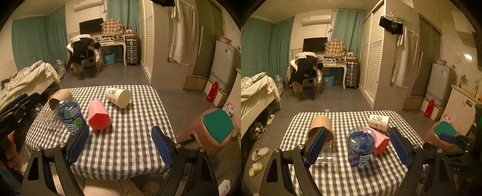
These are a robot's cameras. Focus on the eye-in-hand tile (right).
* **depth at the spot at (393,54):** 115.0 centimetres.
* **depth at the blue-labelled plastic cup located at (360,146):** 18.8 centimetres.
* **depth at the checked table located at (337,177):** 18.3 centimetres.
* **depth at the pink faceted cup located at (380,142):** 25.1 centimetres.
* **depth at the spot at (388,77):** 129.2 centimetres.
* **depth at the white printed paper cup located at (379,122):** 36.0 centimetres.
